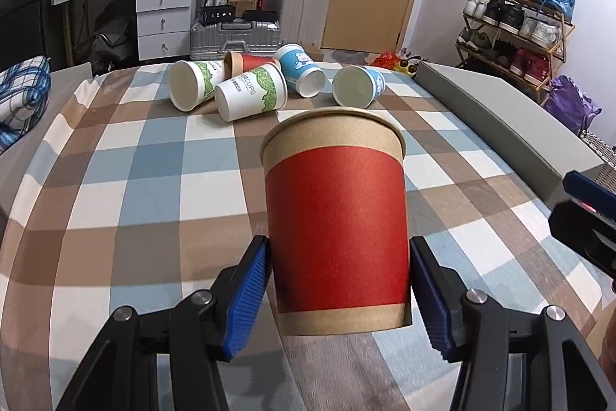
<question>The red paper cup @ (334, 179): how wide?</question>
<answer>5.4 centimeters</answer>
